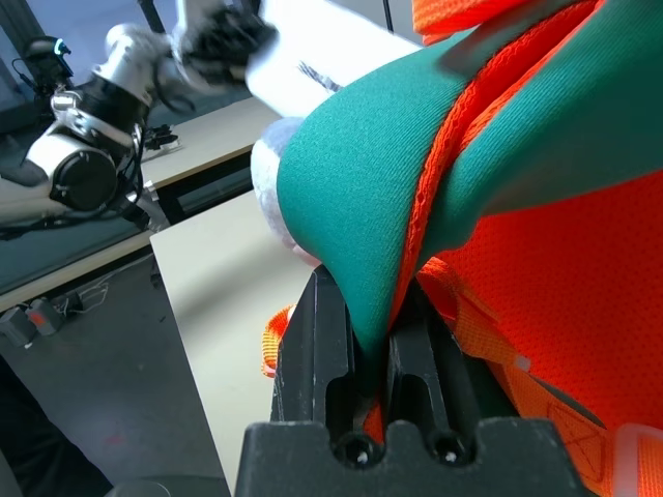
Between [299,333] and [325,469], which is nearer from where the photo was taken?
[325,469]

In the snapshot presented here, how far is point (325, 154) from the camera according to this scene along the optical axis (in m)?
0.09

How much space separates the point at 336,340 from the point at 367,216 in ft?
0.09

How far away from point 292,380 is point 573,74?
75mm

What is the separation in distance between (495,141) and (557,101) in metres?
0.01

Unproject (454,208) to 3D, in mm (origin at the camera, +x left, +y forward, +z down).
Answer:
(-26, 82, -8)

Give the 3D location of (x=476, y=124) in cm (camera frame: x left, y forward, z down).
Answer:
(-2.9, 8.0, -2.4)

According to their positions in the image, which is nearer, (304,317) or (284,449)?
(284,449)

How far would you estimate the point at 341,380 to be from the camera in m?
0.08

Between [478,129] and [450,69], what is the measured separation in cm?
1.7

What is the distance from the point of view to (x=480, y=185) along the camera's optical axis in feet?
0.26

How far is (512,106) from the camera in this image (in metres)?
0.08

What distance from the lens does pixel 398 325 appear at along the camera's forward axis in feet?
0.29

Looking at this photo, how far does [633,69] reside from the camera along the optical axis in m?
0.07

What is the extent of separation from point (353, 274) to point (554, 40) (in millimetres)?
61

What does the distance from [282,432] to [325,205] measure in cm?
4.8

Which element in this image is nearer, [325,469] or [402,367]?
[325,469]

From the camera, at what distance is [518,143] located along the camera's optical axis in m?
0.08

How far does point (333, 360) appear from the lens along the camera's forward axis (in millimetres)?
79

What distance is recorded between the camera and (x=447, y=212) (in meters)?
0.08

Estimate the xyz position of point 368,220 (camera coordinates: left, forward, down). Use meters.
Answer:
(-0.009, 0.084, -0.006)
